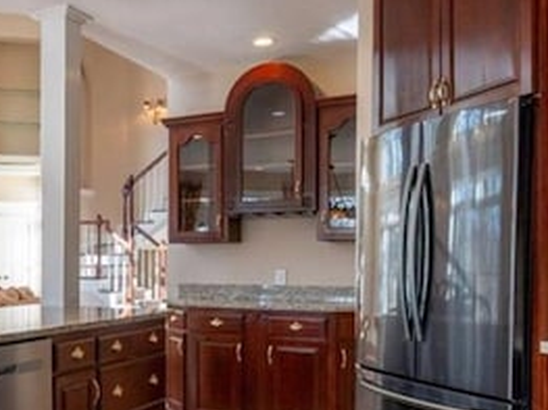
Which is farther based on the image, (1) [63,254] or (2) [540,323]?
(1) [63,254]

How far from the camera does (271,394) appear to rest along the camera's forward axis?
443 centimetres

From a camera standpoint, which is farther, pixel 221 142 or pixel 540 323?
pixel 221 142

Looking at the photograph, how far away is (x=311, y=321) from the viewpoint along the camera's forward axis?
440 centimetres

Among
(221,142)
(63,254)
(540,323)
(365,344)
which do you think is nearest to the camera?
(540,323)

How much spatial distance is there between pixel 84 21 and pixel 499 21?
2.51 metres

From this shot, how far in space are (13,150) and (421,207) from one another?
9.27 meters

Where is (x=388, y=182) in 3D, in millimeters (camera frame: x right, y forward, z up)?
(464, 3127, 87)

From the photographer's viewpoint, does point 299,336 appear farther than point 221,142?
No

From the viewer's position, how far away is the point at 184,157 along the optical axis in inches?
214

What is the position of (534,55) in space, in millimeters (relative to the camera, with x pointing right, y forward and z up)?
(844, 2620, 493)

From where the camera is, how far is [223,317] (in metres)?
4.56

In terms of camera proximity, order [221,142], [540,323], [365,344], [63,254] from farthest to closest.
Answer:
1. [221,142]
2. [63,254]
3. [365,344]
4. [540,323]

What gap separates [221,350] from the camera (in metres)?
4.57

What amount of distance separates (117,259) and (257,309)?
13.7 ft

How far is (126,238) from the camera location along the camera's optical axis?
25.1 ft

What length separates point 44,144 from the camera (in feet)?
13.3

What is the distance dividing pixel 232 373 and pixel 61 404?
191 centimetres

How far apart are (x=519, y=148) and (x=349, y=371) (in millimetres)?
2194

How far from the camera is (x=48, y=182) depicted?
397cm

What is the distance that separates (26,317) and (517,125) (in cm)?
216

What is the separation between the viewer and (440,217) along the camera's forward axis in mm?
2831

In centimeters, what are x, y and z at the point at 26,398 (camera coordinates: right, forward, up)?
(-99, 254, -78)
